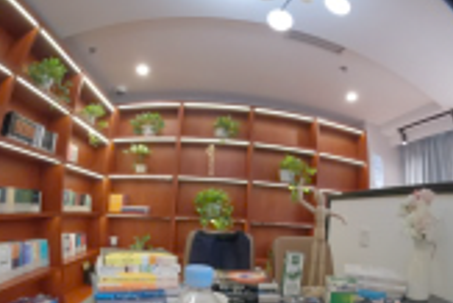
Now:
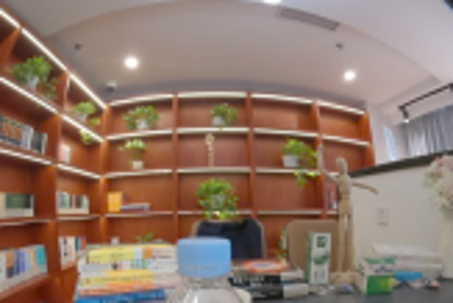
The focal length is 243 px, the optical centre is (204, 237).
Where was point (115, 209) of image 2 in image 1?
[116, 210]
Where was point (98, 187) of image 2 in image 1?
[101, 187]
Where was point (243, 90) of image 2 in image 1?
[246, 104]
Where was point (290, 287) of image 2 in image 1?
[264, 296]
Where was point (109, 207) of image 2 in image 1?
[111, 207]
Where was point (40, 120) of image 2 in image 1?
[51, 120]
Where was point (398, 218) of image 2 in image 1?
[378, 240]
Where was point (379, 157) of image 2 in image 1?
[373, 177]
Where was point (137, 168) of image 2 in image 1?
[140, 171]
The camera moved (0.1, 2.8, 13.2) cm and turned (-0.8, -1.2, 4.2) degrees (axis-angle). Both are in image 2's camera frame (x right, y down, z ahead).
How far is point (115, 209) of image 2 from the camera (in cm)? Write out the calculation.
In image 1: (116, 210)
Lens distortion: too large to triangulate
Depth: about 256.8 cm
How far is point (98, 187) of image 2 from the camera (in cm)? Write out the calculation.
In image 1: (101, 187)
Lens distortion: too large to triangulate
Depth: about 258.1 cm
